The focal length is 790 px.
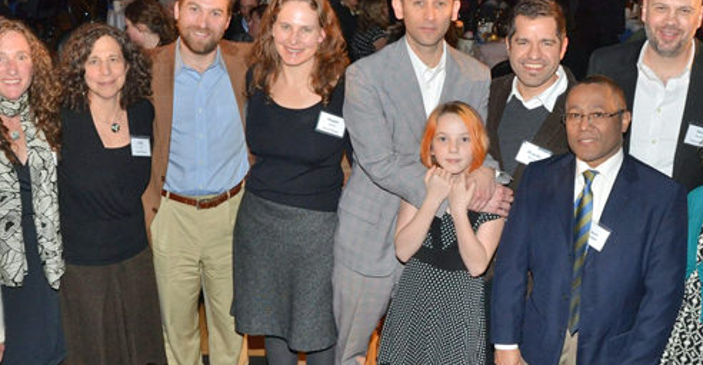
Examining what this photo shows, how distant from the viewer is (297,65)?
115 inches

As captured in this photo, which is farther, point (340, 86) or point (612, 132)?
point (340, 86)

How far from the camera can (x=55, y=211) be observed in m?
2.78

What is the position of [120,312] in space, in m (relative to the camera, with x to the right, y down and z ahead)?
(-0.88, 0.50, 3.05)

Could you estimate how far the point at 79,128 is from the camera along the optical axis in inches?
112

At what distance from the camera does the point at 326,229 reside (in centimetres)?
303

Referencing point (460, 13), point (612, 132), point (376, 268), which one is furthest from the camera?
point (460, 13)

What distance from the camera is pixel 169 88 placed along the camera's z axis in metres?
3.07

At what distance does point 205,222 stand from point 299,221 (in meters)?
0.40

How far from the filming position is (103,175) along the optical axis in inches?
113

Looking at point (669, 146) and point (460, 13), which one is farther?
point (460, 13)

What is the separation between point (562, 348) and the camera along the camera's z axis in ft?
8.67

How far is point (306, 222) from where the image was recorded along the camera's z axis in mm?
3001

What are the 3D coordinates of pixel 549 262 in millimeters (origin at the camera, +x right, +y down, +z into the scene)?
(648, 261, 2599)

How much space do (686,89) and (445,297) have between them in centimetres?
126

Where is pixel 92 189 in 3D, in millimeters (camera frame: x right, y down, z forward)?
(-936, 25, 2853)

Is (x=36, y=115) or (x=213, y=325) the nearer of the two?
(x=36, y=115)

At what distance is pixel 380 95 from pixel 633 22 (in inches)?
240

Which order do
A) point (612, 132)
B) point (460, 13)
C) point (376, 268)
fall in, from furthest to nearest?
point (460, 13) → point (376, 268) → point (612, 132)

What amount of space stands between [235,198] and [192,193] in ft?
0.58

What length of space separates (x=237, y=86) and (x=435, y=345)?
1267mm

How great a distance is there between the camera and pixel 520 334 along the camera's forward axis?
273 cm

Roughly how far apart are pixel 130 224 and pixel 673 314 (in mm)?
1917
